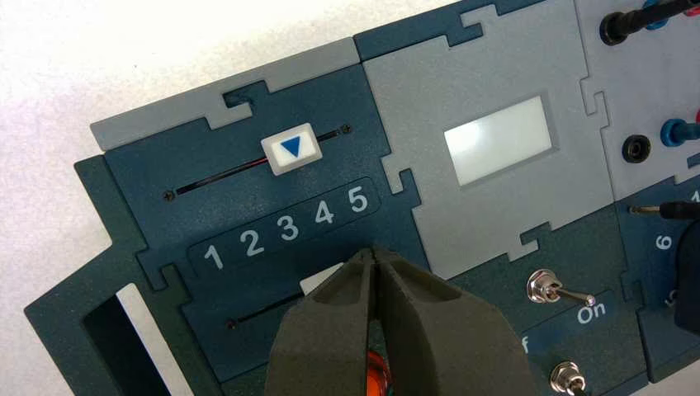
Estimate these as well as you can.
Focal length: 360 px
1. width of the white display @ (498,140) (cm)?
2.5
2. From this vantage point, how far off is the white display @ (498,140) (cm)?
15.6
3. Find the distance between the matching top slider knob @ (290,149) and the white display @ (498,140). I need it in cm.
9.2
